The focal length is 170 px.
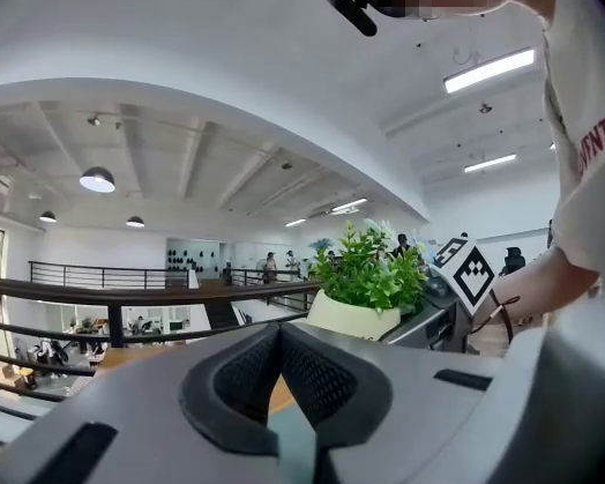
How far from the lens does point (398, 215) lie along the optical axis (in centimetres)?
503.1

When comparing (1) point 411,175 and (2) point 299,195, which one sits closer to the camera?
(1) point 411,175

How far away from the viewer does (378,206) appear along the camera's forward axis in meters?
5.44

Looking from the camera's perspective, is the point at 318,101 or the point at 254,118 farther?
the point at 318,101

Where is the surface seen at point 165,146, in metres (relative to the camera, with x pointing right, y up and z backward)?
(-2.895, 2.099, -2.793)

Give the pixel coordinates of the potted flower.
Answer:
(366, 289)

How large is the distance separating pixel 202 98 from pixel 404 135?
11.530 feet

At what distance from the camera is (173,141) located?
2.75 m

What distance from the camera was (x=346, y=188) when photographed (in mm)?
5211

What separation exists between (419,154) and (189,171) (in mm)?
5551

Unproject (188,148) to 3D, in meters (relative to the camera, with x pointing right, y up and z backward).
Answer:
(-2.450, 2.083, -3.067)

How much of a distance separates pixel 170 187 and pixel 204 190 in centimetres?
110.8

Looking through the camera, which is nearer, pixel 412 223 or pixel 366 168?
pixel 366 168

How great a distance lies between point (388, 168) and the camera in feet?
8.77

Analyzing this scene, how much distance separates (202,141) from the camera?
294.3cm

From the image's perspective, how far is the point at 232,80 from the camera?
3.150ft

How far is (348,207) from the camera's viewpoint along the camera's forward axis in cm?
547.1

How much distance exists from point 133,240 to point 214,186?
317.7cm
